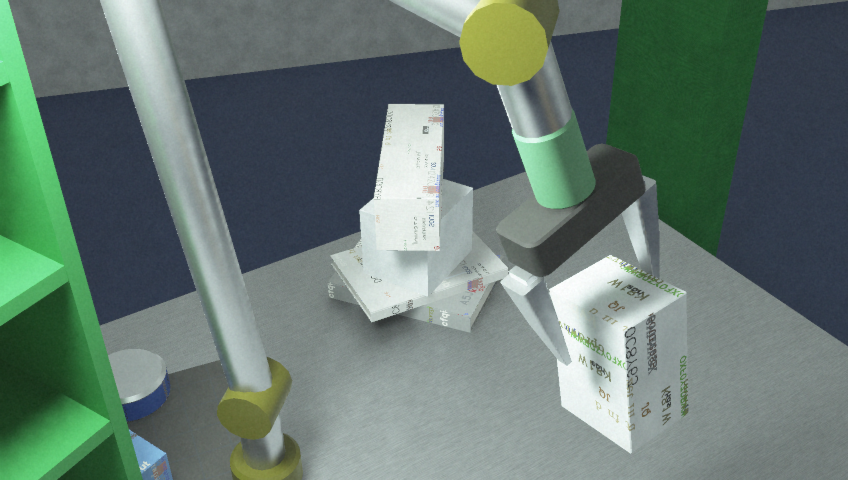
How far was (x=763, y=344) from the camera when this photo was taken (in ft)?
3.591

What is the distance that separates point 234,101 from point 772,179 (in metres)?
1.680

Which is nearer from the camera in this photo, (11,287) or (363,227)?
(11,287)

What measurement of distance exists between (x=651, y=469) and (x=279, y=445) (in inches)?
14.50

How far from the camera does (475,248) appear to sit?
1.190 metres

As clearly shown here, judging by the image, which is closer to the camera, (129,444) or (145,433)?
(129,444)

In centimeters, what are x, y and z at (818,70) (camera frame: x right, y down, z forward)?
(133.8, -57.5, 322.7)

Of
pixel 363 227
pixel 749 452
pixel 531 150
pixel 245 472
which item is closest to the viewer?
pixel 531 150

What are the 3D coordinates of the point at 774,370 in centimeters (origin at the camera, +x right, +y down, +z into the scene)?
(39.0, 14.5, 106.0)

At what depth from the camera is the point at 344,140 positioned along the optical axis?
2.888m

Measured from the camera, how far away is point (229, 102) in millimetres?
3101

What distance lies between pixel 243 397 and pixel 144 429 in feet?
0.703

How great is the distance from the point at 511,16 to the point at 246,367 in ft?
1.407

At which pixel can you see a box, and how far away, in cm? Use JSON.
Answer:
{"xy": [623, 351], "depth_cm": 69.0}

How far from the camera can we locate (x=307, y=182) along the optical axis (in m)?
2.697

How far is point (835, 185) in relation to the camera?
8.675 feet

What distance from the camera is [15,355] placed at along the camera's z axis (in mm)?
815

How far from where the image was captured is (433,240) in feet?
3.350
